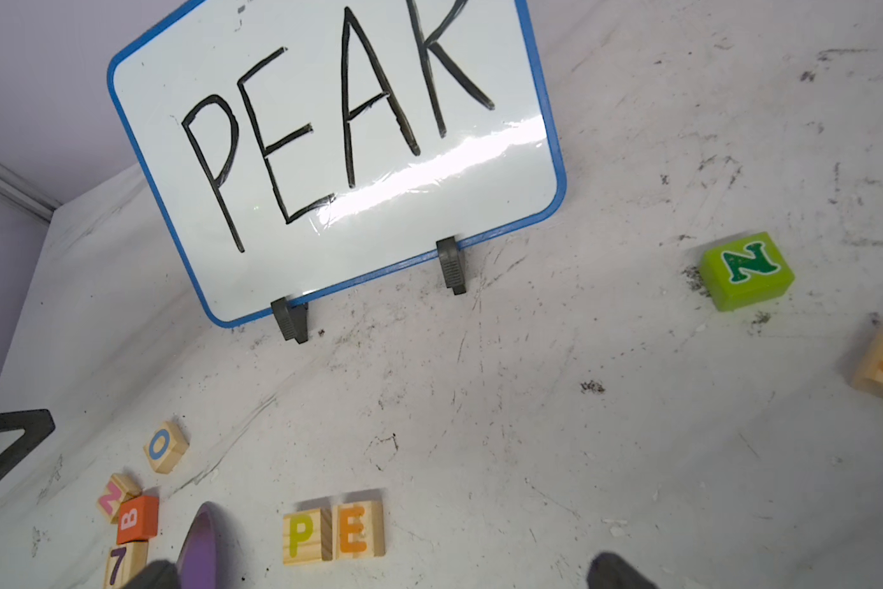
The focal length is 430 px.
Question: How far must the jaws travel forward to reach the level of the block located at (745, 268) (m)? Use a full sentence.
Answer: Along where the gripper points, the separation between its tips and the block located at (745, 268) is 0.153 meters.

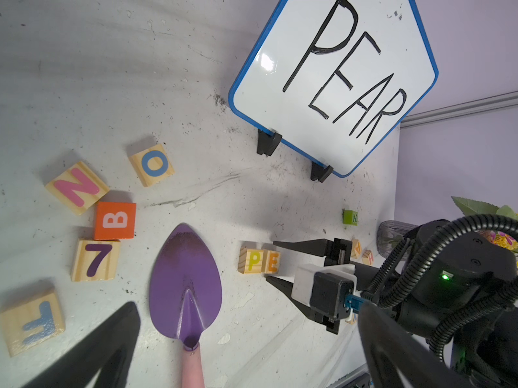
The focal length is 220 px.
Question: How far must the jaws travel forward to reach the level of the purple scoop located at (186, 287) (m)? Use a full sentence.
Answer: Along where the gripper points, the separation between its tips and the purple scoop located at (186, 287) is 0.090 meters.

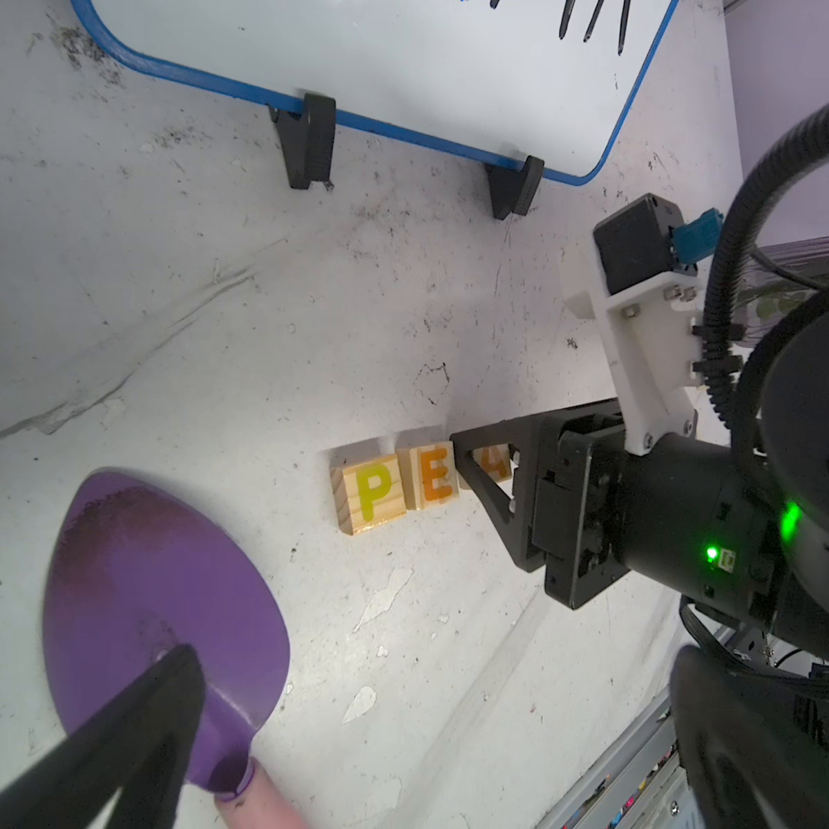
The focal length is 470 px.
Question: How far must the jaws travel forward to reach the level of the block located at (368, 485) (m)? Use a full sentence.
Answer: Along where the gripper points, the separation between its tips and the block located at (368, 485) is 0.117 meters.

